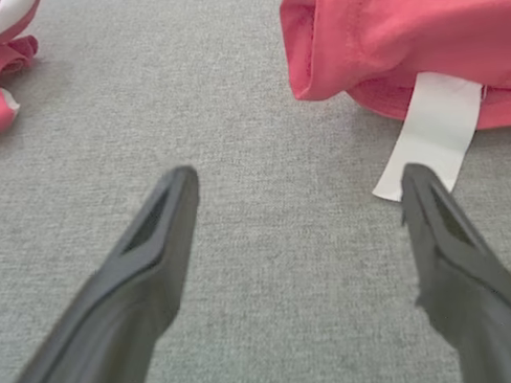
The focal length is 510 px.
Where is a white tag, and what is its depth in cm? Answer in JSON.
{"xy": [435, 134], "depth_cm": 19.6}
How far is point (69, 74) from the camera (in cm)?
26.3
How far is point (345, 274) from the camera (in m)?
0.161
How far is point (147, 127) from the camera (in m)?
0.221
